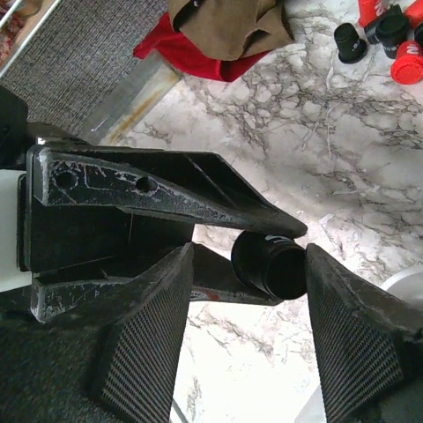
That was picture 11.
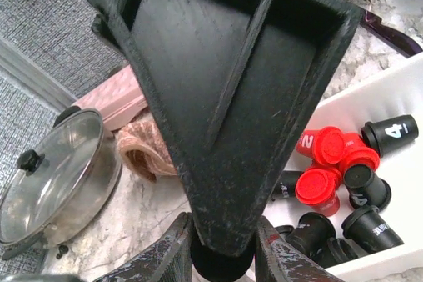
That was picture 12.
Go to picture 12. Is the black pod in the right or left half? Right
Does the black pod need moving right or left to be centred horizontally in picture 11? Left
